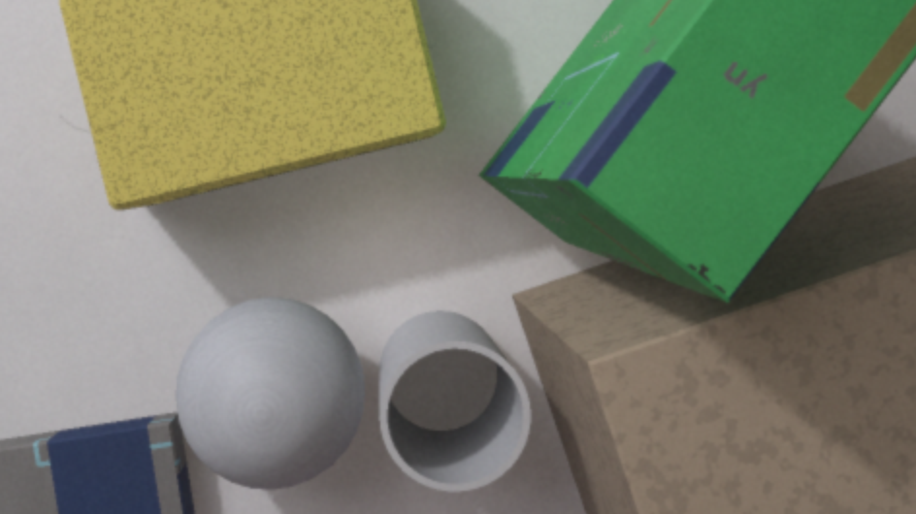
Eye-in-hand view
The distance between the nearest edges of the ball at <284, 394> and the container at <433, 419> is 0.4 centimetres.
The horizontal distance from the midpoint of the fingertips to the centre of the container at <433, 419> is 2.9 centimetres.
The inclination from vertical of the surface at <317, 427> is 55°.
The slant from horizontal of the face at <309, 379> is 34°.
